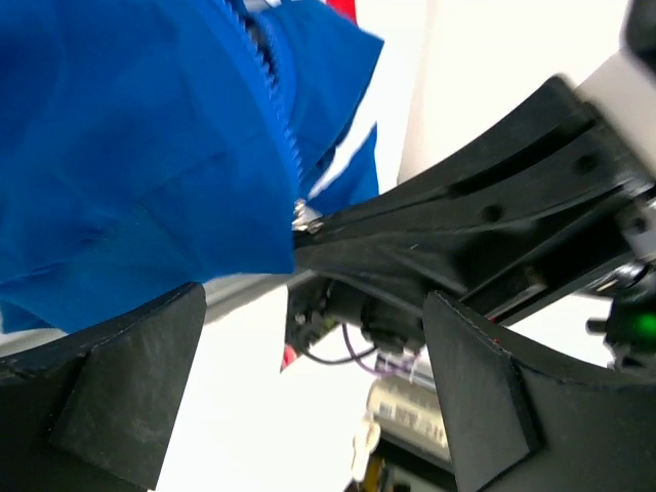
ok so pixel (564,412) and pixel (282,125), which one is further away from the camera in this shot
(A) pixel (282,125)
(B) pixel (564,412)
(A) pixel (282,125)
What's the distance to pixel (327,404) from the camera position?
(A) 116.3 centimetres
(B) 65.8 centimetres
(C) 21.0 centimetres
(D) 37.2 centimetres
(B) 65.8 centimetres
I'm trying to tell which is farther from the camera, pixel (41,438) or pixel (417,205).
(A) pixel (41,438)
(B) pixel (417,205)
(B) pixel (417,205)
